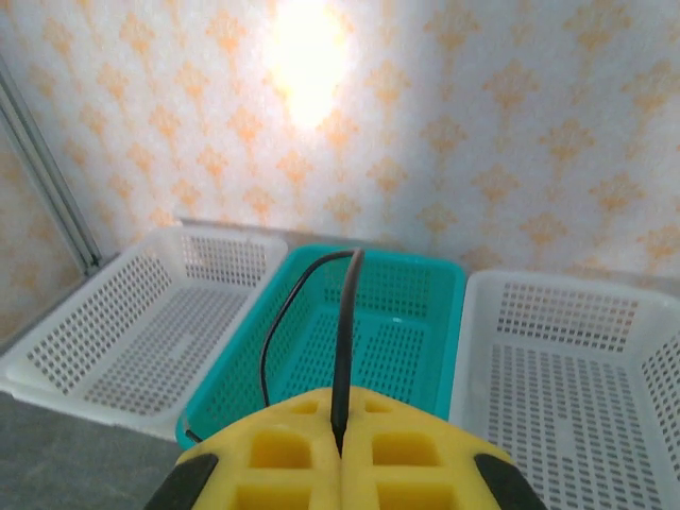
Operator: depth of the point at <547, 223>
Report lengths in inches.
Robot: Approx. 21.8 in.
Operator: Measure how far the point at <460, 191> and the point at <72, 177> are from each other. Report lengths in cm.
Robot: Approx. 71.3 cm.
